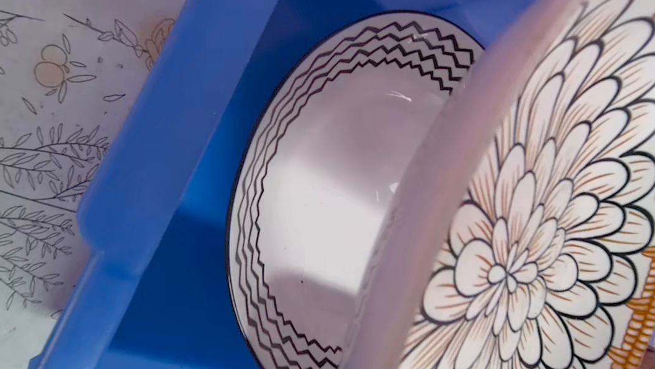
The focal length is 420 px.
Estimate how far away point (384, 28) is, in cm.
21.0
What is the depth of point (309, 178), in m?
0.230
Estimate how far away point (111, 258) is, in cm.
10.6
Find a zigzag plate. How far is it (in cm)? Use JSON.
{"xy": [316, 183], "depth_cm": 23.3}
